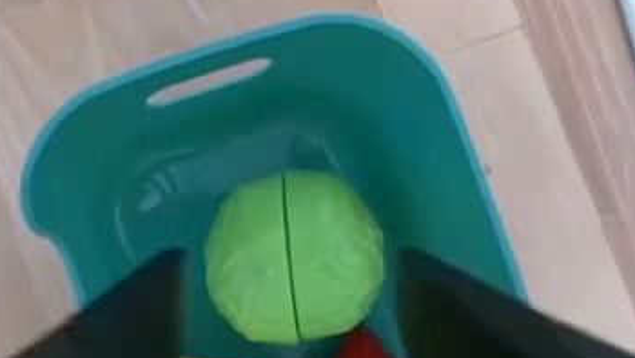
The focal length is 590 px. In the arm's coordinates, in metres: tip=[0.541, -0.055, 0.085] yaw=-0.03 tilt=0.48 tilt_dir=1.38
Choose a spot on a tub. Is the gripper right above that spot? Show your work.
Tub: at (47, 189)
Going straight down, the gripper lands at: (265, 271)
Gap right in the image ≈ -0.055 m
Gap up in the image ≈ 0.019 m
Image right, in the arm's axes = (cos(yaw), sin(yaw)) = (cos(-0.03), sin(-0.03)) = (1.000, -0.030)
Image up, in the arm's axes = (-sin(yaw), cos(yaw)) = (0.030, 1.000)
Move = gap right × image right + gap up × image up = -0.055 × (1.000, -0.030) + 0.019 × (0.030, 1.000) = (-0.054, 0.021) m
Target = tip + move = (0.541, -0.055) + (-0.054, 0.021) = (0.487, -0.034) m
Length of the move = √((-0.054)² + 0.021²) = 0.058 m
Lined up (within 0.02 m)? 0.058 ≥ 0.02, so no
